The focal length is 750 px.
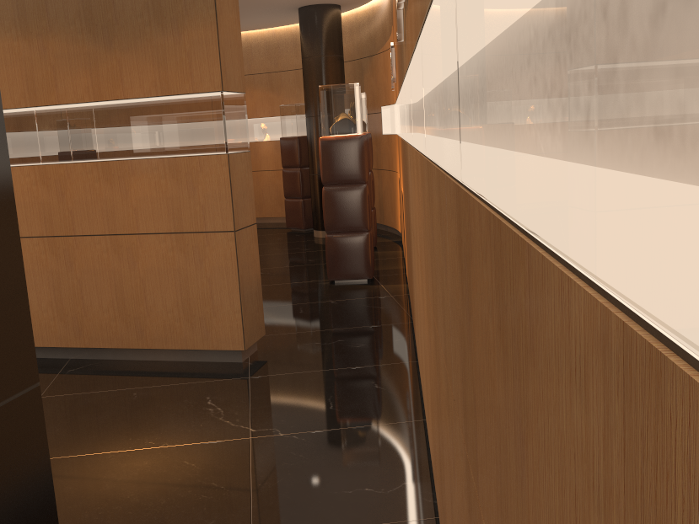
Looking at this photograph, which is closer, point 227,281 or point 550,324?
point 550,324

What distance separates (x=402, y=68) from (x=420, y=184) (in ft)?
7.21

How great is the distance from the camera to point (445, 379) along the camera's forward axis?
1.99 metres

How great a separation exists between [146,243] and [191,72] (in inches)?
47.5

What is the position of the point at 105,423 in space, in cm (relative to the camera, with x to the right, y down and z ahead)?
(-139, 92, 421)

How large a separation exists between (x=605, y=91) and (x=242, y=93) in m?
4.91

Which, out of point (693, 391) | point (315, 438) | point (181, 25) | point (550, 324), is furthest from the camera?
point (181, 25)

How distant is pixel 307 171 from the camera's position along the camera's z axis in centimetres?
1176

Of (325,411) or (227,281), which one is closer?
(325,411)

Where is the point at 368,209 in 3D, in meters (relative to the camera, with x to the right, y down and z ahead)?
(0.19, -0.53, 7.54)

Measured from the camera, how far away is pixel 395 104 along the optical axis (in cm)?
1000

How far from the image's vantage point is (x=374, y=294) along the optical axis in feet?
23.3

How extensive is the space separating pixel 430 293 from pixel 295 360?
2.70 m

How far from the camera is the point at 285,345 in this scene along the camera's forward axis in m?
5.55

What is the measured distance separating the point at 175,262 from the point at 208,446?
5.50ft

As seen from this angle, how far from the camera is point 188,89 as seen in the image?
192 inches

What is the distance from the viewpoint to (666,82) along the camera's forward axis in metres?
0.34

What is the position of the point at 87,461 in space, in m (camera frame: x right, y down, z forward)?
(-1.32, 1.00, 3.71)

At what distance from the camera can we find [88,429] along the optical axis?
4137 millimetres

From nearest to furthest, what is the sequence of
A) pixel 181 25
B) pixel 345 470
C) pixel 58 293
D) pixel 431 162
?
pixel 431 162 < pixel 345 470 < pixel 181 25 < pixel 58 293

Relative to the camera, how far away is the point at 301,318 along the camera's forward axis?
6.36m

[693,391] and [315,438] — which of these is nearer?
[693,391]

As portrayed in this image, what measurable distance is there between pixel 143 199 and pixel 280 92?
8031 millimetres
